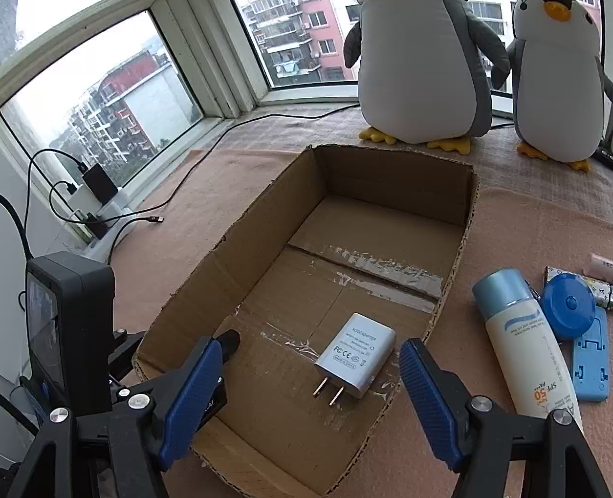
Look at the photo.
Query: Roughly how far is the spot at [413, 13] from the spot at [77, 314] in the actual scene?
(A) 60.2cm
(B) 37.5cm
(C) 23.3cm
(D) 96.7cm
Result: B
Query: For this image, is the spot at [357, 28] less than 60cm away from the camera?
(A) No
(B) Yes
Result: B
Query: what is distance of the spot at [392, 189] to the camera
(A) 53.3cm
(B) 27.1cm
Result: B
Query: For my depth test, please say which of the spot at [77, 314] and the spot at [311, 155] is the farther object.
(A) the spot at [311, 155]
(B) the spot at [77, 314]
Result: A
